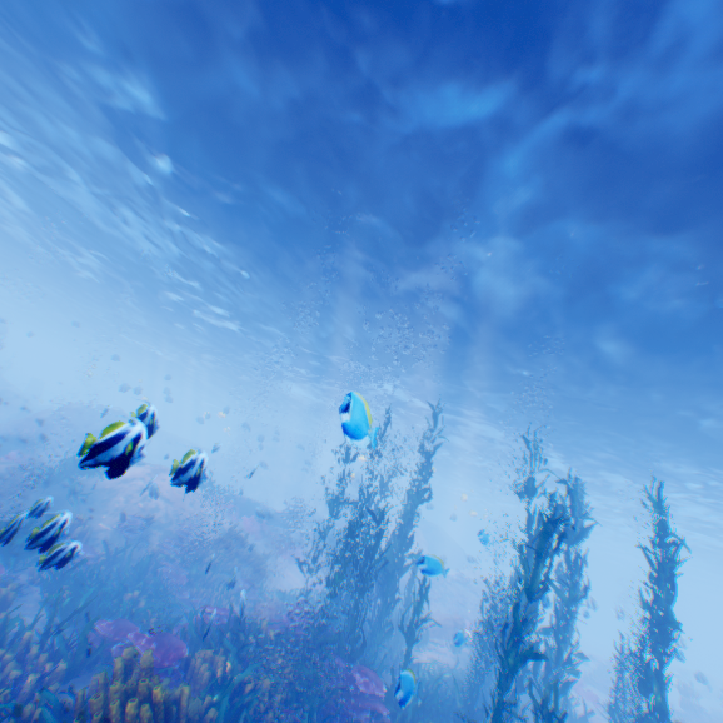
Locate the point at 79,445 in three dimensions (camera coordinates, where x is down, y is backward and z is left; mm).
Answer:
(5718, -26973, 19063)

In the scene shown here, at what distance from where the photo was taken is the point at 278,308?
20693 millimetres

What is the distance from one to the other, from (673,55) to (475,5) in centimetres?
327

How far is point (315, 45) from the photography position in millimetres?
8185

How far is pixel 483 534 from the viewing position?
8733mm

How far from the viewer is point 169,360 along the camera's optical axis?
42783mm

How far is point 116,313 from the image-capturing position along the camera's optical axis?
3224cm

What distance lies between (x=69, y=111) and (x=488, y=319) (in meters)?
15.3

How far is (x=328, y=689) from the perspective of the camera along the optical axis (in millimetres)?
7846

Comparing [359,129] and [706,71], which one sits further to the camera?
[359,129]

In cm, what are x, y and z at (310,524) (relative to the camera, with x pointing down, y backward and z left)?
(1619, -3945, 502)

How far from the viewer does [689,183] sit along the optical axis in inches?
321

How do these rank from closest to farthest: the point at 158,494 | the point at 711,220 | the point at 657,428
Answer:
the point at 711,220 < the point at 158,494 < the point at 657,428

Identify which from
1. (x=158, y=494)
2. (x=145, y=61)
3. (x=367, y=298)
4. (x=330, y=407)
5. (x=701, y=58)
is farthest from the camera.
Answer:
(x=330, y=407)

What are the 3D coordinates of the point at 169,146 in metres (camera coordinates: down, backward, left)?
(-6.58, -12.37, 5.89)

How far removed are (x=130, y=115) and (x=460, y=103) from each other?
9.58 metres

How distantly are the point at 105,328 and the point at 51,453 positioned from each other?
65.4ft

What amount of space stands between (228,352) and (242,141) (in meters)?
22.4

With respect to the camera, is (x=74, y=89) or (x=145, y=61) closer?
(x=145, y=61)

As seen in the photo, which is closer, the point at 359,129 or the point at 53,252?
the point at 359,129

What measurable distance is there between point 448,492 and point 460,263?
192 ft

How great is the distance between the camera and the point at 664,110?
718cm

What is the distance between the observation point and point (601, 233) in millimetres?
9965
